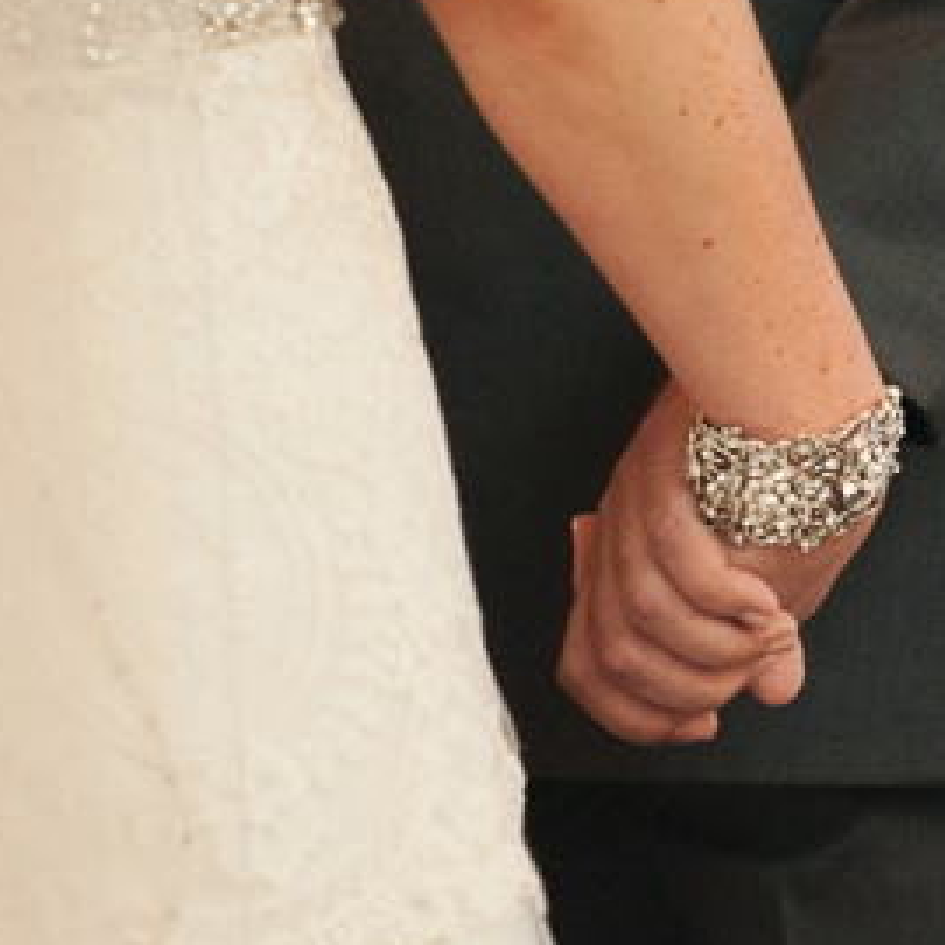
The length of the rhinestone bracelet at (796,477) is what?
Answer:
0.063 m
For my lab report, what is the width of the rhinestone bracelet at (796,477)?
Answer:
0.035 m
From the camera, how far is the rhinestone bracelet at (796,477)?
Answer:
0.948 m
